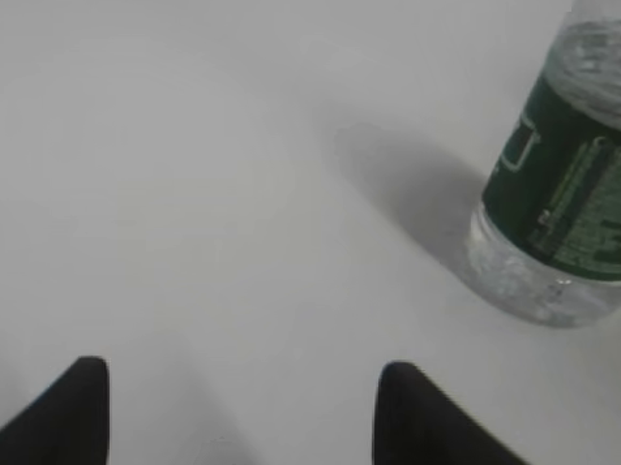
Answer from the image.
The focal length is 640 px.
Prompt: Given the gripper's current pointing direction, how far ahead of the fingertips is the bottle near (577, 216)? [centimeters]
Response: 8.0

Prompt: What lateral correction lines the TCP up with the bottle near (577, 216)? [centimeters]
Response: right: 9.9

